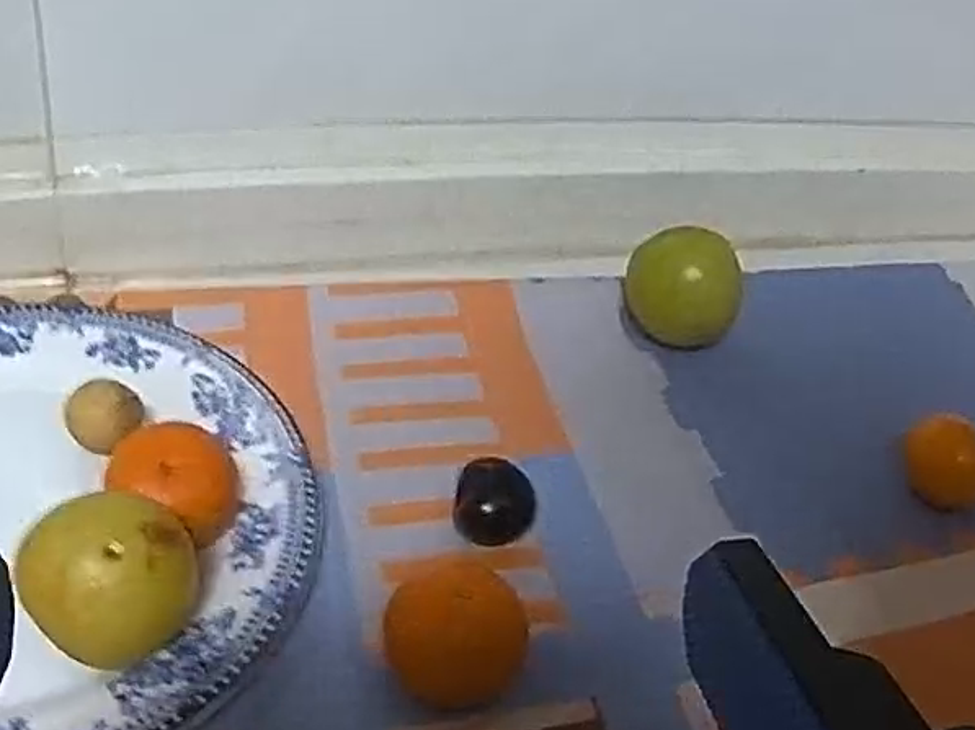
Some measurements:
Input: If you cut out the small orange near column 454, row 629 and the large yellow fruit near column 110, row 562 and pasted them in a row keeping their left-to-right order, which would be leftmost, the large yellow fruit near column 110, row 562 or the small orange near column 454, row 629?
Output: the large yellow fruit
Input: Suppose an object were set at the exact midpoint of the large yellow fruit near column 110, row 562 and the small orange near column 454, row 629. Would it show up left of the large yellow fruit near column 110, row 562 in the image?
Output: no
